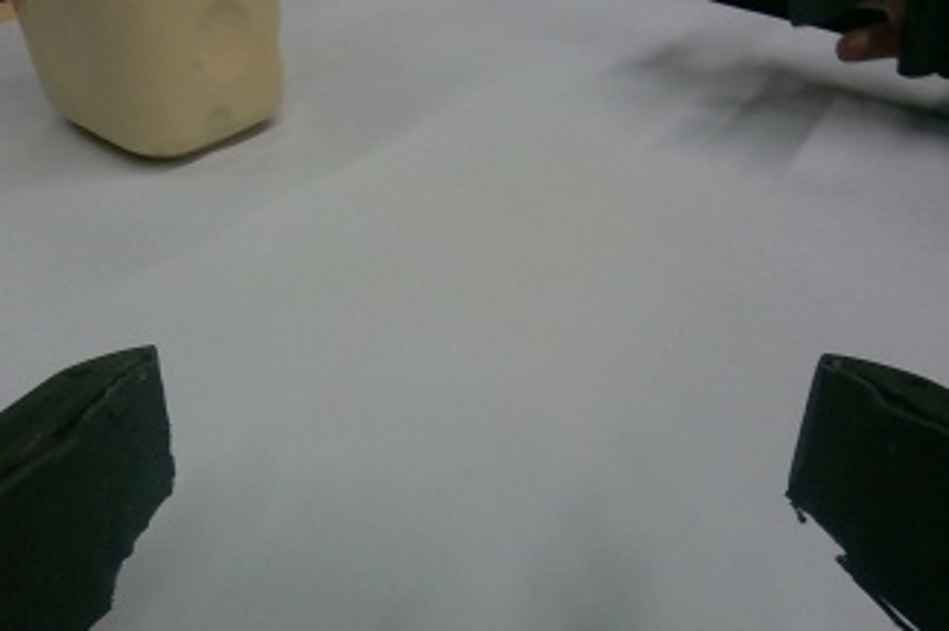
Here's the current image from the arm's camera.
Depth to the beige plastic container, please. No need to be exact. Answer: around 23 centimeters
